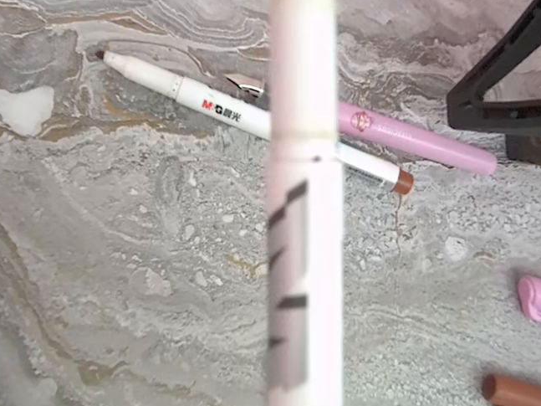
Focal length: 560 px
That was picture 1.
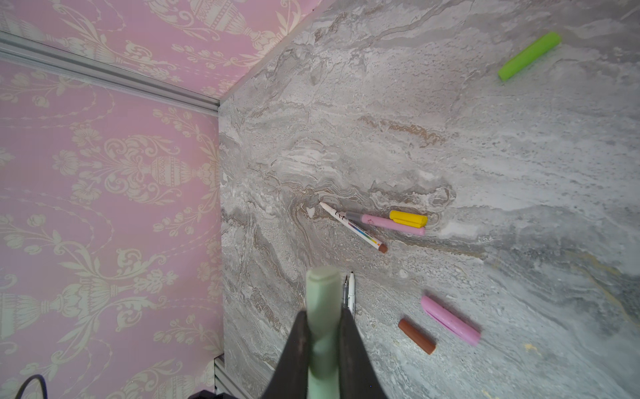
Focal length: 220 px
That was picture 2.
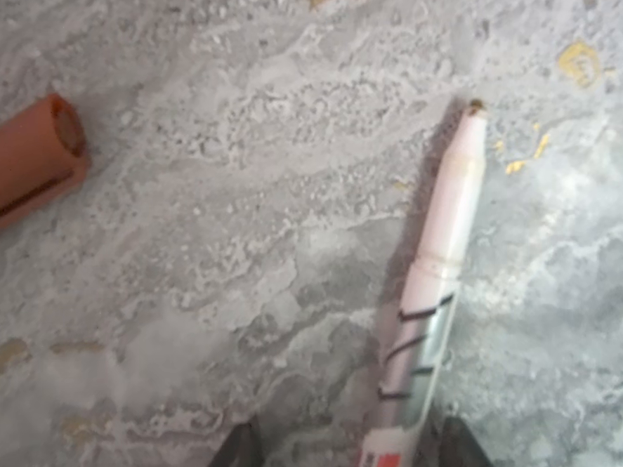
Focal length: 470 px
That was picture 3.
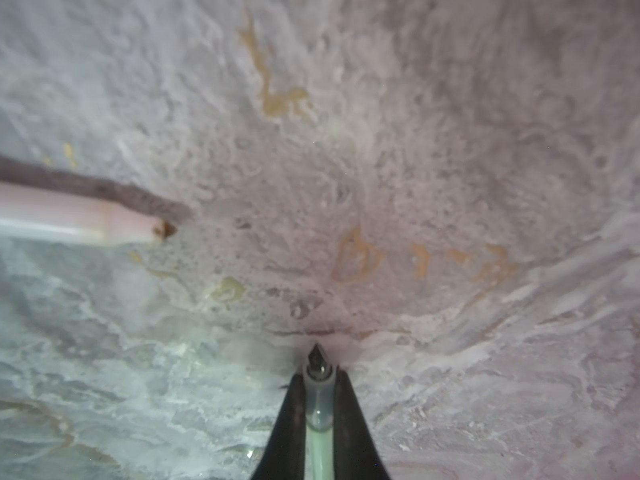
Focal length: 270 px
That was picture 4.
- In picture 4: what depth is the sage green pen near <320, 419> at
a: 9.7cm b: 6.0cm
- a
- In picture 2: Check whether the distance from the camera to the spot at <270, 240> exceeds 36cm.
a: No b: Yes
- b
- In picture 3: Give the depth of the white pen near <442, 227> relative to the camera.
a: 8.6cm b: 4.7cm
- a
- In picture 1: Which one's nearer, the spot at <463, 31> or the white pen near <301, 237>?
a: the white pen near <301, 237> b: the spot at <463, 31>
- a
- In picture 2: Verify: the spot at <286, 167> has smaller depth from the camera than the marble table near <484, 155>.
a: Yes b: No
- b
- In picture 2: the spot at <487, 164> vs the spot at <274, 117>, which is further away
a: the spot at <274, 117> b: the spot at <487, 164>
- a
